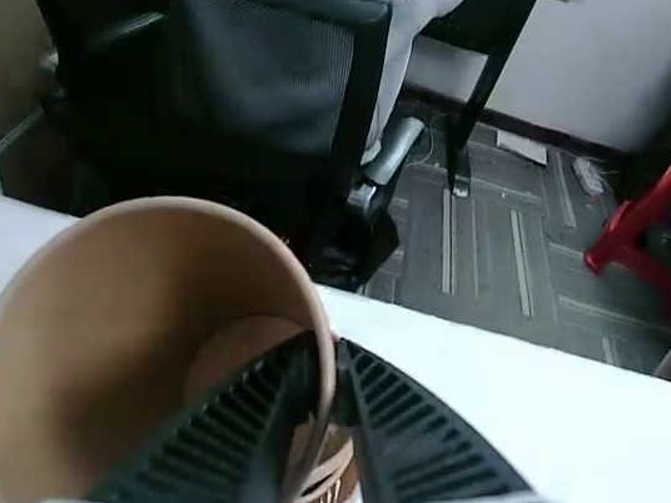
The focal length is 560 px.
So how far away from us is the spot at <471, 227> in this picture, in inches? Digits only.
70.1

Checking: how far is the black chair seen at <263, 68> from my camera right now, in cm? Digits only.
64.2

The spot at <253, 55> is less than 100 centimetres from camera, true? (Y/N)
Y

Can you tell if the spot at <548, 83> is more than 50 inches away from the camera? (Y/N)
Y

